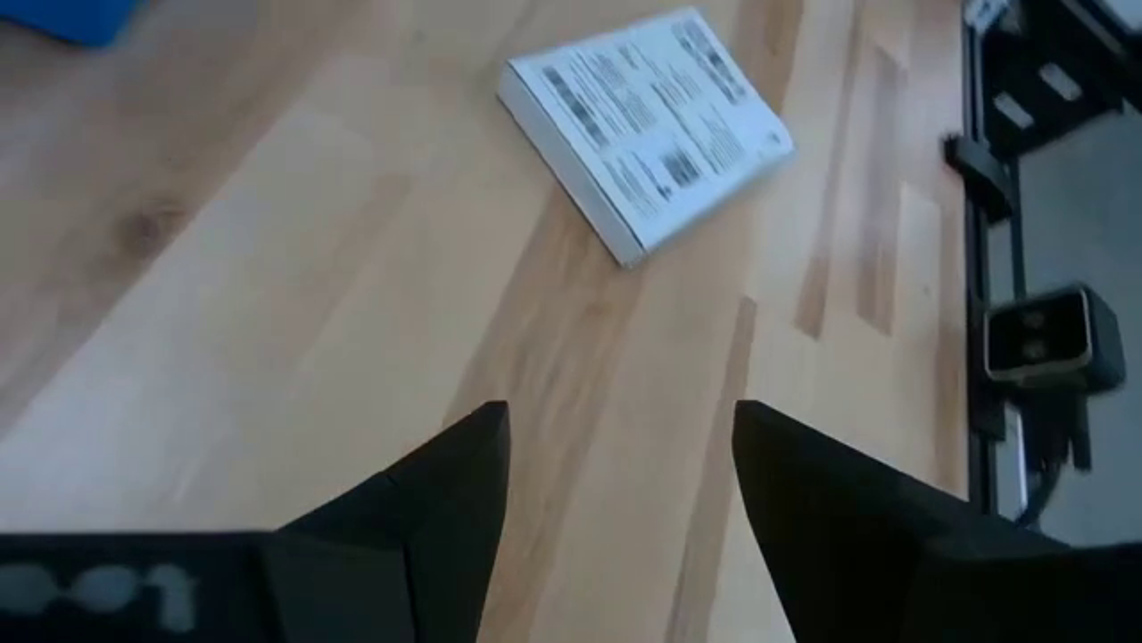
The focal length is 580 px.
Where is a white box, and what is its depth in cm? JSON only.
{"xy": [648, 122], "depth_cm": 22.6}
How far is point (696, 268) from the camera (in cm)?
23.5
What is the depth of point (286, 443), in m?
0.15
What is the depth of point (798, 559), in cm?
8.3
